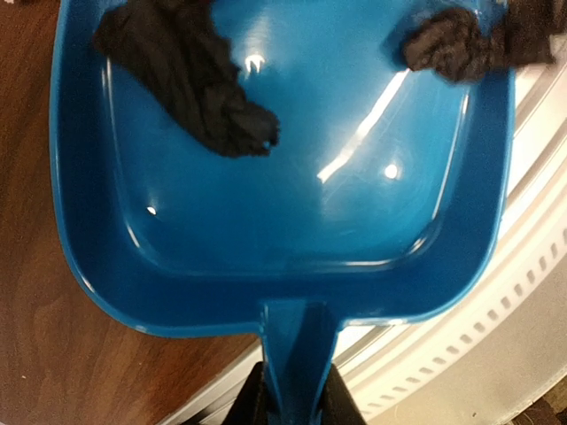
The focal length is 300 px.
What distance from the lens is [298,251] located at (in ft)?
0.29

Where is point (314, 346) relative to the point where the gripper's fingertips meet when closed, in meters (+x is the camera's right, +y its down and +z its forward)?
(0.005, -0.020, -0.020)

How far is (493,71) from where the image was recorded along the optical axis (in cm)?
6.9

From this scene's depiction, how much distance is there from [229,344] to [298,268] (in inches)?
2.54

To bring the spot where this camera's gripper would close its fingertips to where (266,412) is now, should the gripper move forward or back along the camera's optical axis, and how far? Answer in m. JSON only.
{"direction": "back", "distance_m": 0.027}

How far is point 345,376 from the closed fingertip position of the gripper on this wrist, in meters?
0.07

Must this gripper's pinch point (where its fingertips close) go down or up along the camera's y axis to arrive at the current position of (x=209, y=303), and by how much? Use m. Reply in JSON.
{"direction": "up", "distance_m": 0.031}

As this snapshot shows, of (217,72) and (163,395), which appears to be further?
(163,395)

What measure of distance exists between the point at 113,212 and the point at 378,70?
0.09m

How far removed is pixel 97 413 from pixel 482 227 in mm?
255

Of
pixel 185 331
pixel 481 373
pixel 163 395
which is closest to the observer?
pixel 185 331

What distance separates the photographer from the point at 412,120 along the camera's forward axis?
83 millimetres

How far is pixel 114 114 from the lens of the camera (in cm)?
6.9

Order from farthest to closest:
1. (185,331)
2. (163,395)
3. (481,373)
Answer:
1. (481,373)
2. (163,395)
3. (185,331)

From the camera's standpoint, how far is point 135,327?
62 millimetres

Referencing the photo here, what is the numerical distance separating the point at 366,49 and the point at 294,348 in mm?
85

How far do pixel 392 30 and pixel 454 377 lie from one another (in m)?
0.22

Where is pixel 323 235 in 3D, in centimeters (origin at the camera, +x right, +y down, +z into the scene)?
(1.0, 0.4, 8.9)

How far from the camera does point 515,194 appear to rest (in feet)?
0.35

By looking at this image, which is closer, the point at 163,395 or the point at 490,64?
the point at 490,64

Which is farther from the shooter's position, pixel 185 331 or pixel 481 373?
pixel 481 373

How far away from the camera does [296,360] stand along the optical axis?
7.3 centimetres

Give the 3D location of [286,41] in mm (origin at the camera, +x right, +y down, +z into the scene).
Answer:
(-1, -49, 71)

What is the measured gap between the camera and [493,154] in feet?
0.24

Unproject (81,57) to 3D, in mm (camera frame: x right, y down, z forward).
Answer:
(-51, -39, 52)

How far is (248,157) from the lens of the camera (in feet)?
0.26

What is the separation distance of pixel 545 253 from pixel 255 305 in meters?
0.17
